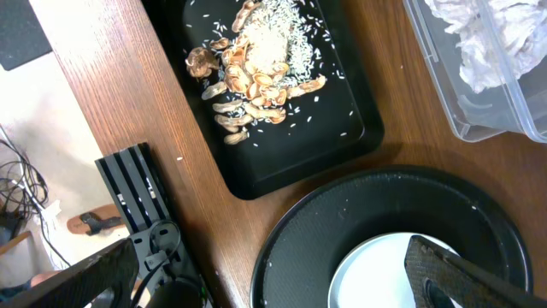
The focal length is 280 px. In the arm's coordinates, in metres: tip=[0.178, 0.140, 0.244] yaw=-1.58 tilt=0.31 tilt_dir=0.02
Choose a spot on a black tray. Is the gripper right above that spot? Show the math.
Black tray: at (261, 168)
Where the gripper would land: (274, 150)
Offset right in the picture ≈ -0.017 m
Offset up in the picture ≈ -0.022 m
Picture right, in the arm's axes = (cos(yaw), sin(yaw)) = (cos(-1.58), sin(-1.58)) = (-0.009, -1.000)
Picture up, in the arm's axes = (-sin(yaw), cos(yaw)) = (1.000, -0.009)
Move = offset right × picture right + offset up × picture up = -0.017 × (-0.009, -1.000) + (-0.022) × (1.000, -0.009) = (-0.022, 0.017) m
Target = tip + move = (0.178, 0.140) + (-0.022, 0.017) = (0.156, 0.157) m
Distance to move = √((-0.022)² + 0.017²) = 0.028 m
Lined up (within 0.02 m)? 0.028 ≥ 0.02, so no
